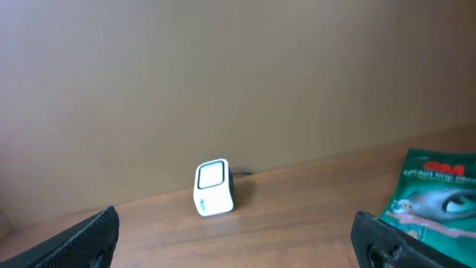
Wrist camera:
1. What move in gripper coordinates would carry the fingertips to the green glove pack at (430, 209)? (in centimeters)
Right: 31.1 cm / down: 20.0 cm / forward: 22.9 cm
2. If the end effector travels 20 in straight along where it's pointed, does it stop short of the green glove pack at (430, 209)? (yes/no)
No
